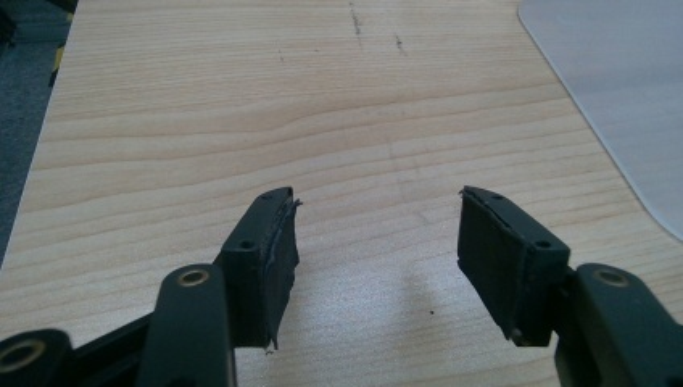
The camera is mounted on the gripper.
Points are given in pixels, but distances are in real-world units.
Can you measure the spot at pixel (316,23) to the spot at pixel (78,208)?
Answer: 14 cm.
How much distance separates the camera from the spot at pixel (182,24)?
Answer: 18 cm.
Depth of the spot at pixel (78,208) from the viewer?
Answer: 13 cm.
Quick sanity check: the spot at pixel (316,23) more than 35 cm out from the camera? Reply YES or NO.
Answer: NO.
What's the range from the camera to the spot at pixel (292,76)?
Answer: 17 cm.
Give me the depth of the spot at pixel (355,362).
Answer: 11 cm.
